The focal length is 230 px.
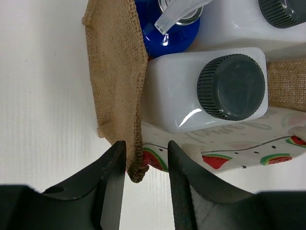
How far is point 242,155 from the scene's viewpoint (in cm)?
18.7

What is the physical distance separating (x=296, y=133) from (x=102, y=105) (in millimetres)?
186

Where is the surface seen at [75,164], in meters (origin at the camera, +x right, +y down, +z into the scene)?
(-0.091, 0.058, 0.269)

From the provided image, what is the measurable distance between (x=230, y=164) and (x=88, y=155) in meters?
0.17

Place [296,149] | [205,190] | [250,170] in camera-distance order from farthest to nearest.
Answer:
[250,170] > [296,149] > [205,190]

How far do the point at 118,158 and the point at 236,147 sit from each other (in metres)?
0.12

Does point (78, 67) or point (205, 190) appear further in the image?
point (78, 67)

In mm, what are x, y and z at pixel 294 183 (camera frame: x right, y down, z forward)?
(232, 113, 387)

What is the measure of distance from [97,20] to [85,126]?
0.12 metres

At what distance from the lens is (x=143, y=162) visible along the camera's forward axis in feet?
0.44

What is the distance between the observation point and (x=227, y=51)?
142 millimetres

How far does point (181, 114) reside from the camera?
129mm

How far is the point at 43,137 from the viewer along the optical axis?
25.5cm

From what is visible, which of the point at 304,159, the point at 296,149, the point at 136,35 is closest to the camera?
the point at 136,35

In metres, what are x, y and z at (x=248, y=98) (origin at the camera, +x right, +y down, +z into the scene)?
(0.051, -0.008, 0.125)

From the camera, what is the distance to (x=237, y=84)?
4.81 inches

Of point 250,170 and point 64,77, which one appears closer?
point 64,77

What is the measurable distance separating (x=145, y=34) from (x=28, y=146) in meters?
0.19

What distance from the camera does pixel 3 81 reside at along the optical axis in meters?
0.24

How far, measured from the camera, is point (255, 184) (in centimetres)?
36.1

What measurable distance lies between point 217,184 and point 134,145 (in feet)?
0.21

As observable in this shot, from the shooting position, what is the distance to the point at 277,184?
0.38 meters

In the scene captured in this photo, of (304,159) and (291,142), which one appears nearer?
(291,142)
